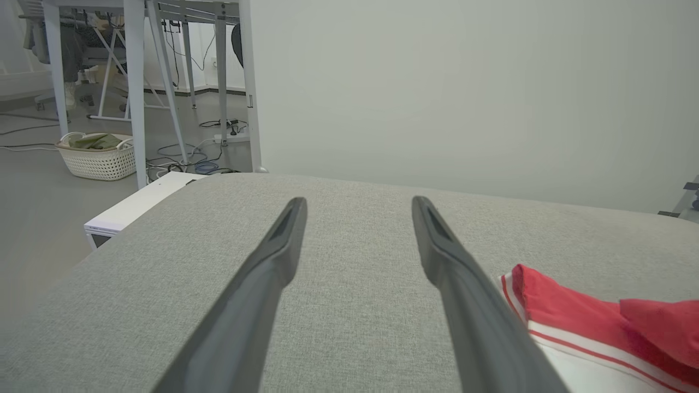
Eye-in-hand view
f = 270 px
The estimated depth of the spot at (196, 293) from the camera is 11 inches.
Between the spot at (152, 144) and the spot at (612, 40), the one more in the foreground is the spot at (612, 40).
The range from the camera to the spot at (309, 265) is 12 inches.
